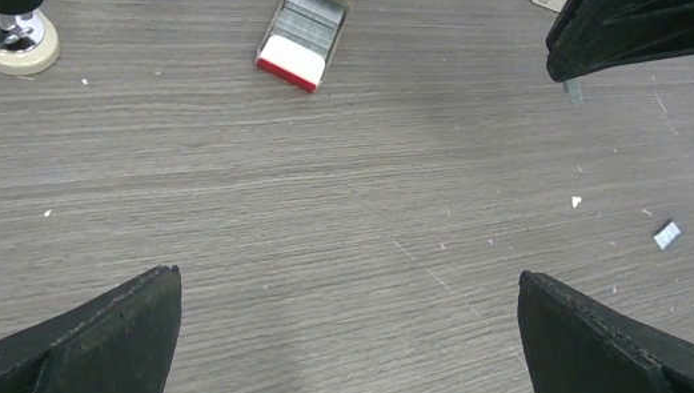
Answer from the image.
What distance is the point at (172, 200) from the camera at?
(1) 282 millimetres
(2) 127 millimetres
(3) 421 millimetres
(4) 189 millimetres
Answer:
1
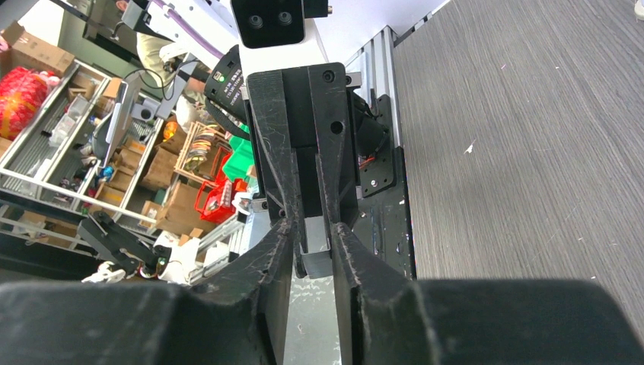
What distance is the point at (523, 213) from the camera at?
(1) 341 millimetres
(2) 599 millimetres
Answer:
1
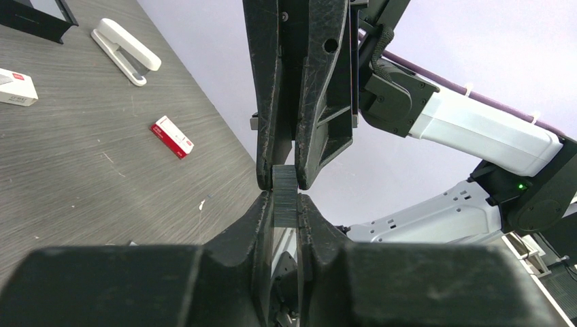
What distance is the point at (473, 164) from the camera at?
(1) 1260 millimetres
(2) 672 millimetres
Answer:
2
